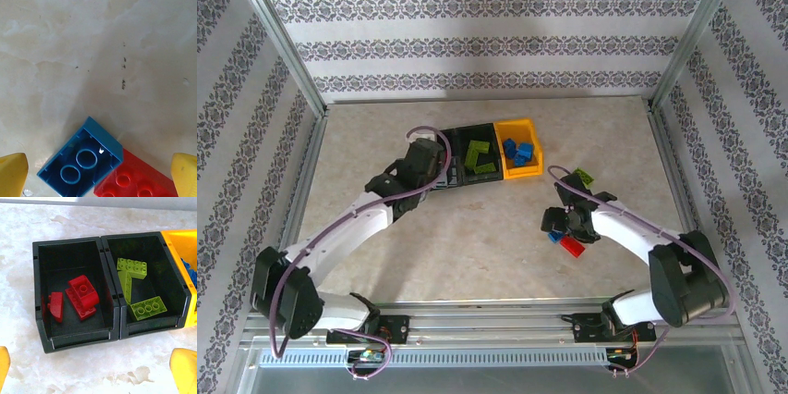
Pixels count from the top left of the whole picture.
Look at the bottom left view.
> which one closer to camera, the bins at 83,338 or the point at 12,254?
the bins at 83,338
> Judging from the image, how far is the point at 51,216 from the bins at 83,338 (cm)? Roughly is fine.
33 cm
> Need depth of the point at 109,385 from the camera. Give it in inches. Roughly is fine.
10 in
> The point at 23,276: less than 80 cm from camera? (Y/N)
Y
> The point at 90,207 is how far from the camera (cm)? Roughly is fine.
44 cm
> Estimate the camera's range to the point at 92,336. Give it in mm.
254 mm
